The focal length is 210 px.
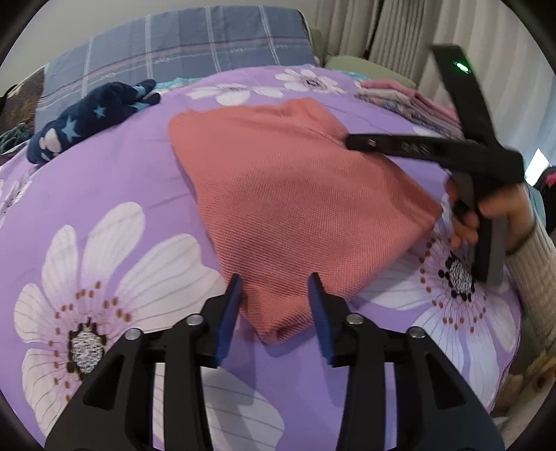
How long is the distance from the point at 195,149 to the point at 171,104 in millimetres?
231

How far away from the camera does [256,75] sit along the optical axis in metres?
0.557

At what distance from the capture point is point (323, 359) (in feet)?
0.351

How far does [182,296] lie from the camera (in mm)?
124

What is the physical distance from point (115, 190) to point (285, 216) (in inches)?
7.16

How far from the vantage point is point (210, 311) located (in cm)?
8.3

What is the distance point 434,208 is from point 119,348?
0.778 ft

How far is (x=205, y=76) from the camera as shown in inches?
28.83

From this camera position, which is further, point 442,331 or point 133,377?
point 442,331

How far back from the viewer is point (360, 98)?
0.514 m

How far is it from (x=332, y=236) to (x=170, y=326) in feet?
0.392

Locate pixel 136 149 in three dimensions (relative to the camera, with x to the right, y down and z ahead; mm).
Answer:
(-180, -98, 220)

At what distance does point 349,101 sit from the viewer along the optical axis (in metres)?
0.384

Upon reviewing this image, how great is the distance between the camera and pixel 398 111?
1.140 ft

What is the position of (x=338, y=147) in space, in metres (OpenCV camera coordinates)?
(0.064, -0.080, 0.204)

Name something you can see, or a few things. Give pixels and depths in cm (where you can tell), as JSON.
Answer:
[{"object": "navy star-print garment", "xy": [90, 117]}, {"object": "folded salmon-pink knit garment", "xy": [295, 207], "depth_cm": 14.5}, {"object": "purple bedspread", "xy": [132, 166], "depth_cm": 20.0}]

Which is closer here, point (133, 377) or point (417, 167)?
point (133, 377)

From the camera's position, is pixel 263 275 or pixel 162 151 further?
pixel 162 151
